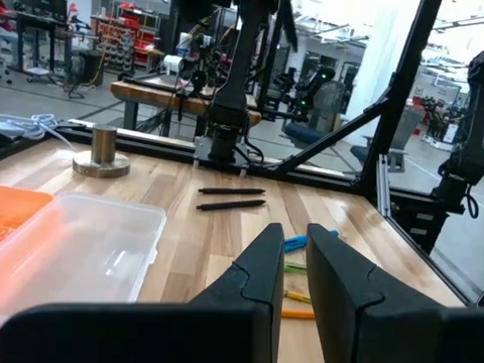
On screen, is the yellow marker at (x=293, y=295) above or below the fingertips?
below

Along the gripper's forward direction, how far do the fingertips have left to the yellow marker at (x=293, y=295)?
22.2 centimeters

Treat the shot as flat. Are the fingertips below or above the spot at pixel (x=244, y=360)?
above

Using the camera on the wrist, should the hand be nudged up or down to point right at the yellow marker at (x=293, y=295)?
down

